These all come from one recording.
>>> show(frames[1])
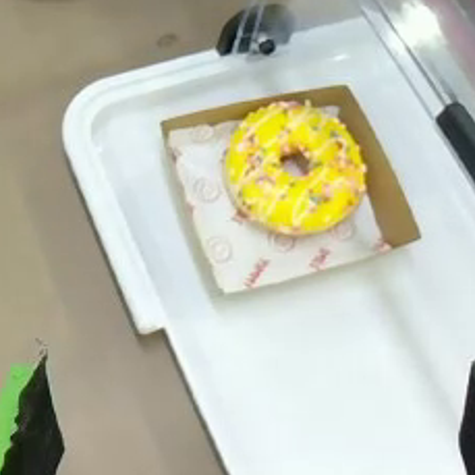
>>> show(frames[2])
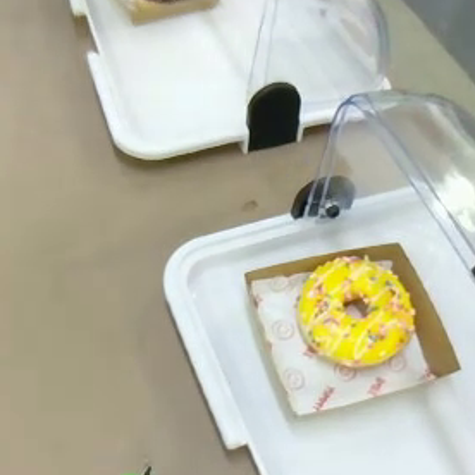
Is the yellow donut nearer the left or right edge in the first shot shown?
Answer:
Right.
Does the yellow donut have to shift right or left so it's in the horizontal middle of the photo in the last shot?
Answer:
Left.
